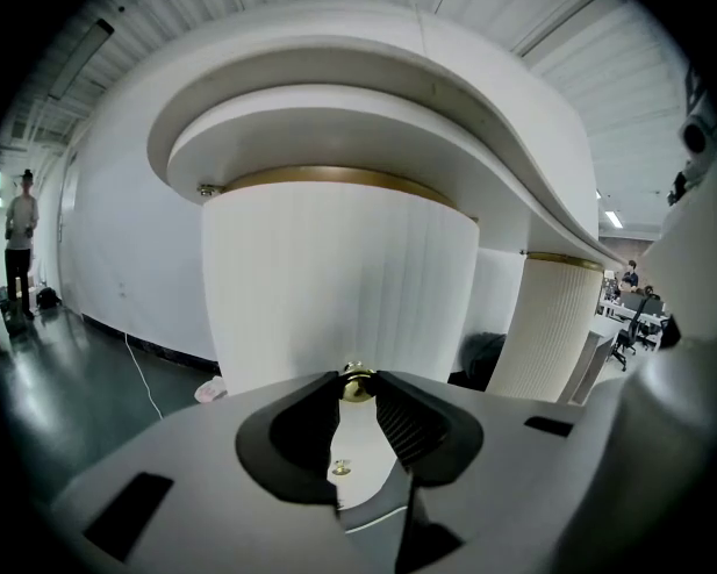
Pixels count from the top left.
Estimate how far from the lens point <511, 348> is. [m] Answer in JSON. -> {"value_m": 0.483}
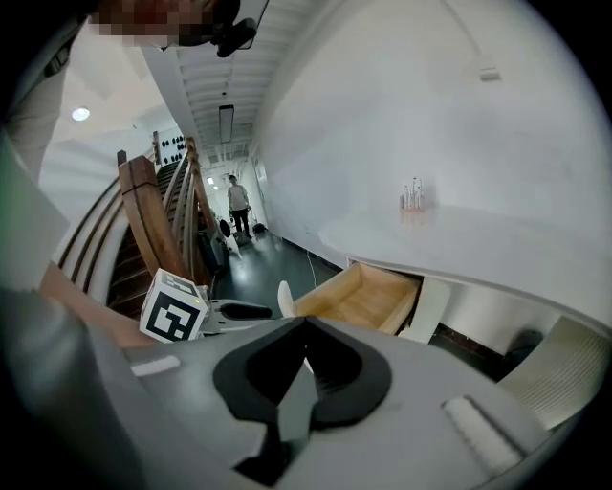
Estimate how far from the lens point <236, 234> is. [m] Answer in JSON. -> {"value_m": 3.608}
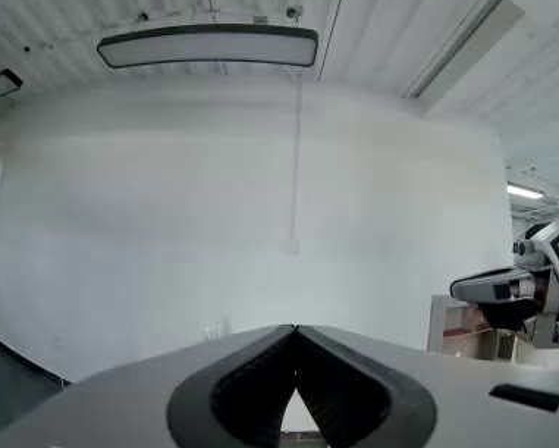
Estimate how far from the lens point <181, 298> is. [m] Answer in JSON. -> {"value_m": 1.318}
